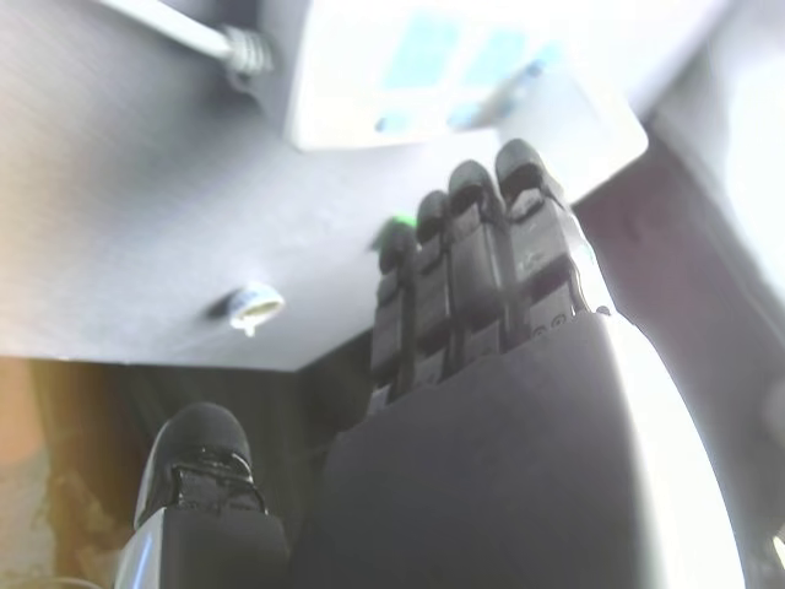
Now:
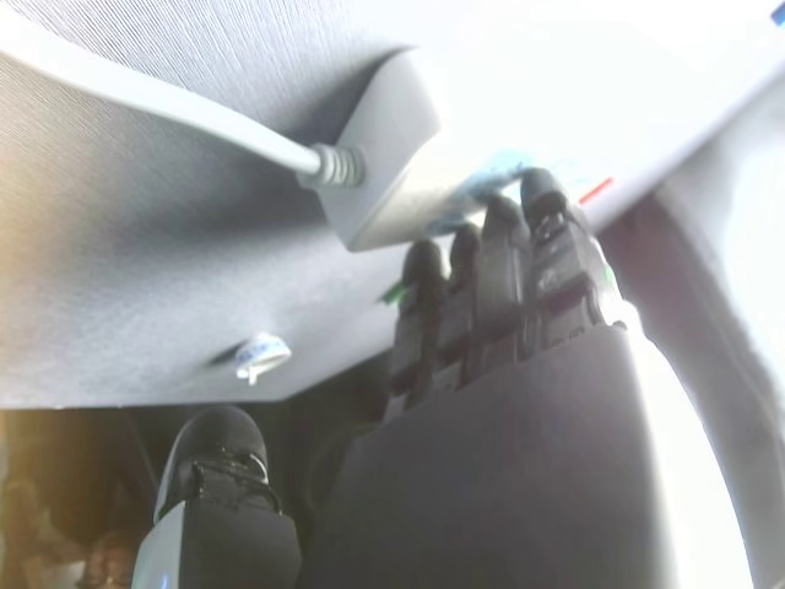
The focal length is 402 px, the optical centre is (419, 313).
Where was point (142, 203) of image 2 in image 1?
[85, 105]
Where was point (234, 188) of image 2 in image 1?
[173, 89]
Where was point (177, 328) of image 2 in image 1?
[160, 267]
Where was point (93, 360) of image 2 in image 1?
[85, 302]
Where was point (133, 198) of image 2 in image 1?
[74, 98]
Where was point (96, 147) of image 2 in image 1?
[23, 35]
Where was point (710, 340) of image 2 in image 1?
[720, 272]
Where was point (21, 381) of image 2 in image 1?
[19, 322]
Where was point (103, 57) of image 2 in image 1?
out of view
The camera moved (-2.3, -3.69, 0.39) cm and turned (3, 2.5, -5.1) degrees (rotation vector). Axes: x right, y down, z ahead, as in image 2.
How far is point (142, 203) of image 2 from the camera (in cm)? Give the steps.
Same point in image 1: (85, 105)
Lens distortion: small
With the camera's turn undone = (85, 105) rotated by (-3, -2.5, 5.1) degrees = (84, 94)
Parallax in y = 94 - 203 = -109 px
Pixels from centre = 94 - 313 = -219 px
Depth = (focal length * move down - pixels from centre * move ahead) / parallax = (402 * (-3.69) - (-219) * 0.39) / (-109) = (-1483.38 - (-85.41)) / (-109) = -1397.97 / (-109) = 12.8 cm
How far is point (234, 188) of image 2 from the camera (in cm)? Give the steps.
Same point in image 1: (173, 89)
Lens distortion: small
With the camera's turn undone = (173, 89) rotated by (-3, -2.5, 5.1) degrees = (176, 89)
Parallax in y = 89 - 188 = -99 px
Pixels from centre = 89 - 313 = -224 px
Depth = (focal length * move down - pixels from centre * move ahead) / parallax = (402 * (-3.69) - (-224) * 0.39) / (-99) = (-1483.38 - (-87.36)) / (-99) = -1396.02 / (-99) = 14.1 cm
